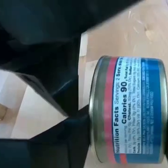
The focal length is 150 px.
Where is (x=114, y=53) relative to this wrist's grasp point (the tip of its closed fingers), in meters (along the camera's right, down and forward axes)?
(0.013, -0.064, 0.104)

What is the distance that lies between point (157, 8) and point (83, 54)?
0.144m

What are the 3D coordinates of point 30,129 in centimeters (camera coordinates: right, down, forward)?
(-6.2, 5.5, 19.2)

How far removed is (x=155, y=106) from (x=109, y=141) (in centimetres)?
3.2

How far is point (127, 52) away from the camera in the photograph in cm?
20.2

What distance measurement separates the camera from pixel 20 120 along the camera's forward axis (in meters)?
0.206

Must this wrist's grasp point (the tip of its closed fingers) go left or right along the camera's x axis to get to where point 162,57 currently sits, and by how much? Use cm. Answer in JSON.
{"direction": "right", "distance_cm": 6.8}

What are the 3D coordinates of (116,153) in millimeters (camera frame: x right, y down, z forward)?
(19, 41, 86)

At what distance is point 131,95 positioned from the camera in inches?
3.16

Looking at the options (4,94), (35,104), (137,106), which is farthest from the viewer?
(4,94)

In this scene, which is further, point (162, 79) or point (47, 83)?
point (47, 83)

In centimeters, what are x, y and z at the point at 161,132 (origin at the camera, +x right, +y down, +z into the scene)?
(4.2, 2.7, 7.6)

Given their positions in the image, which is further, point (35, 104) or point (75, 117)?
point (35, 104)

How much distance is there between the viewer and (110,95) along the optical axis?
0.083 meters

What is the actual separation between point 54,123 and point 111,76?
11.9cm

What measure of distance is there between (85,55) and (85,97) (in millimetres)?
71

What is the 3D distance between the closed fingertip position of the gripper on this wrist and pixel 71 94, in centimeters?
4.3

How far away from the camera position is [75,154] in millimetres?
69

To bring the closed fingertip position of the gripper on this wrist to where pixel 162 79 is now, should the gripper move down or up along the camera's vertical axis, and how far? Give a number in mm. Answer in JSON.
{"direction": "up", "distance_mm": 23}

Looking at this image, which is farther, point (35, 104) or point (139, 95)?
point (35, 104)

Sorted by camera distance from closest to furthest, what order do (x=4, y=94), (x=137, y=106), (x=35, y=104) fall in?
(x=137, y=106) < (x=35, y=104) < (x=4, y=94)

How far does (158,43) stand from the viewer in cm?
19.0

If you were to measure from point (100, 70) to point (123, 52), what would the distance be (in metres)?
0.125

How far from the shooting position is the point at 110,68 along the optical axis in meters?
0.092

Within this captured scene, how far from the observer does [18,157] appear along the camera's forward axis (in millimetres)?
38

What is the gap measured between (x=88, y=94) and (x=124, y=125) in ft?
0.365

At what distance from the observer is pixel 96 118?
0.084 m
